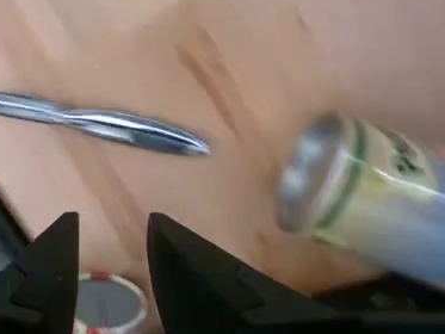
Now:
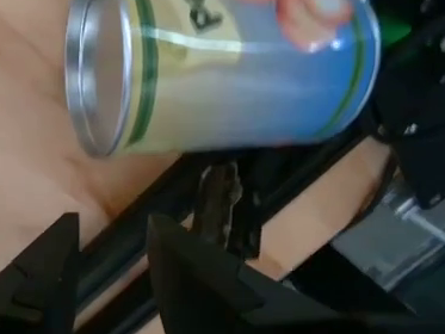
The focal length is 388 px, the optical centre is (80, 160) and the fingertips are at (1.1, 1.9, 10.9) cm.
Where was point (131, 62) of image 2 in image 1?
[339, 177]
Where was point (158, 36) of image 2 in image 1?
[365, 167]
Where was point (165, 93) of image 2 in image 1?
[358, 204]
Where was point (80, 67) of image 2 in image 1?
[298, 172]
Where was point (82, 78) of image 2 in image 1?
[298, 179]
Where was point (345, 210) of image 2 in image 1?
out of view
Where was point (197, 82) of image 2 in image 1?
[388, 206]
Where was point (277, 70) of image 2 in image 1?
out of view
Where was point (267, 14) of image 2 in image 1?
out of view
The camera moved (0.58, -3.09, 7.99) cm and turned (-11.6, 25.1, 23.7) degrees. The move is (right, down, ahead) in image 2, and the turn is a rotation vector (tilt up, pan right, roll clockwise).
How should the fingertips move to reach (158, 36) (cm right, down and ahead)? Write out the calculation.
In image 1: (365, 167)
Lens distortion: small, but there's too little parallax to triangulate reliably
Depth ≈ 10.6 cm
Right of the camera = (x − centre x) × depth ÷ focal length = (158 − 80) × 10.6 ÷ 388 = 2.1 cm
Down from the camera = (y − centre y) × depth ÷ focal length = (36 − 160) × 10.6 ÷ 388 = -3.4 cm
From the fingertips = (right, down, depth) − fingertips = (2.1, -3.4, 10.6) − (1.1, 1.9, 10.9) = (1.0, -5.3, -0.3) cm
Is that point where the fingertips would close? no
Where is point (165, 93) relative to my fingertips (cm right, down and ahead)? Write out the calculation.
In image 1: (358, 204)
Lens distortion: small
Corrected for the turn = (358, 204) rotated by (11.6, -25.1, -23.7) degrees = (139, 59)
Disparity in y = 59 − 93 = -34 px
Pixels from centre = 59 − 160 = -101 px
Depth = (focal length × move down − pixels from centre × move ahead) ÷ disparity = (388 × (-3.09) − (-101) × 7.99) ÷ (-34) = (-1198.92 − (-806.99)) ÷ (-34) = -391.93 ÷ (-34) = 11.5 cm
Right of the camera = (x − centre x) × depth ÷ focal length = (165 − 80) × 11.5 ÷ 388 = 2.5 cm
Down from the camera = (y − centre y) × depth ÷ focal length = (93 − 160) × 11.5 ÷ 388 = -2.0 cm
From the fingertips = (right, down, depth) − fingertips = (2.5, -2.0, 11.5) − (1.1, 1.9, 10.9) = (1.4, -3.9, 0.6) cm
Is that point where the fingertips would close? no
